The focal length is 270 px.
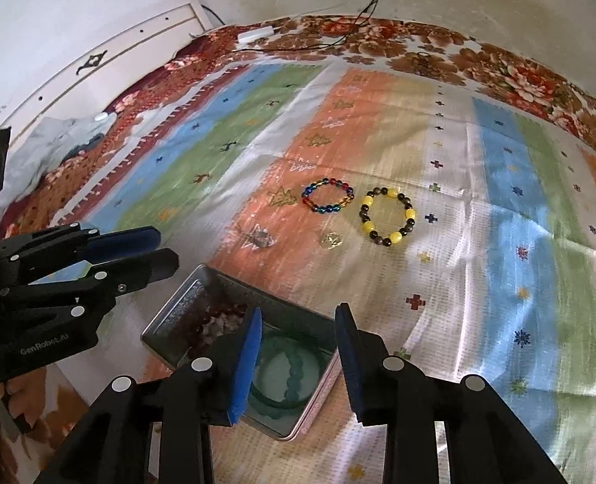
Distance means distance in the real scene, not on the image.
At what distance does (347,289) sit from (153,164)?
0.418 m

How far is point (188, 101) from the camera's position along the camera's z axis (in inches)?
23.73

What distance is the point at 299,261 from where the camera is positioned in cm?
30.1

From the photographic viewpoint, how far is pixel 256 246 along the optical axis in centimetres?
32.0

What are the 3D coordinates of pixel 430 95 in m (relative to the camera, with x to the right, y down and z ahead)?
(0.296, -0.332, 0.498)

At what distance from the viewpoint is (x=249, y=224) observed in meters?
0.339

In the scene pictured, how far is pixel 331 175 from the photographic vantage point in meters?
0.374

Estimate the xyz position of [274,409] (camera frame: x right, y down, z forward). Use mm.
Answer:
(-21, 144, 203)

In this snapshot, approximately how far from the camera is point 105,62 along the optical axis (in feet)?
2.151

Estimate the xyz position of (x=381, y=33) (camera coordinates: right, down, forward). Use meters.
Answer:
(0.283, -0.723, 0.707)

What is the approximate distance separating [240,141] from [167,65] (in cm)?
72.4

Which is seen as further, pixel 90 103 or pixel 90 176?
pixel 90 103

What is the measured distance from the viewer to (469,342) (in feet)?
0.705

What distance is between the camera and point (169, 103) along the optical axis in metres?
0.614

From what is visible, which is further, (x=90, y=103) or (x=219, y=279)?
(x=90, y=103)

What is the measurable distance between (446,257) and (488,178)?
0.179 m

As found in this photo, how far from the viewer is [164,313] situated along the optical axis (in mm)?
203

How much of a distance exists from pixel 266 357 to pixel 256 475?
0.376 feet

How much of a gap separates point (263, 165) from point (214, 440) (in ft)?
1.191

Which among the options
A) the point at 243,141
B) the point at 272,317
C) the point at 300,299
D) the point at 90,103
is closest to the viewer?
the point at 272,317

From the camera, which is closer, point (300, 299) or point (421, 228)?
point (300, 299)

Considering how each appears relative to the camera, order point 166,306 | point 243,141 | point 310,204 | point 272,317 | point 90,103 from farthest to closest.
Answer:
point 90,103, point 243,141, point 310,204, point 272,317, point 166,306

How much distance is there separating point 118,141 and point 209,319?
579 millimetres
